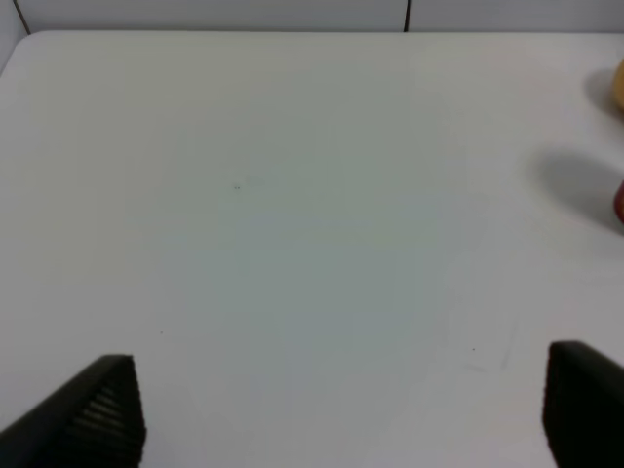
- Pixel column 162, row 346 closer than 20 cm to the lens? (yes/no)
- no
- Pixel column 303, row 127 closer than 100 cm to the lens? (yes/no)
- yes
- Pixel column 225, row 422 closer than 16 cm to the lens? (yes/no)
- no
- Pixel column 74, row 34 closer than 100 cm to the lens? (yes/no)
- yes
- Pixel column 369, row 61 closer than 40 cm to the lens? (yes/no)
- no
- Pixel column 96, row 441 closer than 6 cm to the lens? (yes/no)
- no
